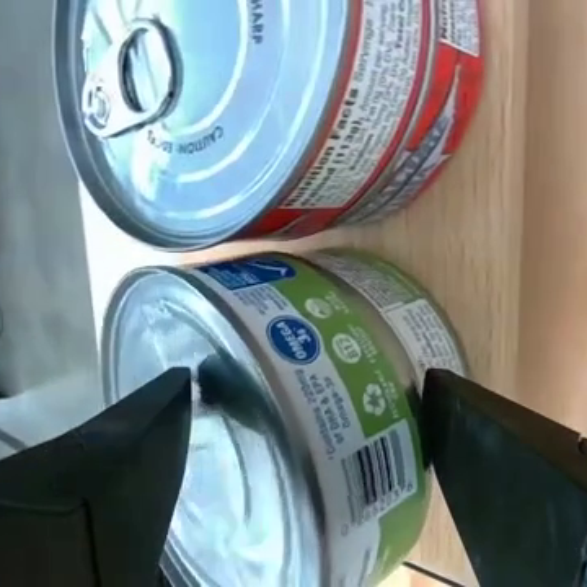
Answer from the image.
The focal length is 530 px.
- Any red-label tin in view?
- Yes.
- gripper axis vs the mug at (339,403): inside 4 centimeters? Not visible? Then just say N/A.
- N/A
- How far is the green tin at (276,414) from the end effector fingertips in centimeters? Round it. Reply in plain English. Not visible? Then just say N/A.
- The green tin at (276,414) is 2 centimeters away.
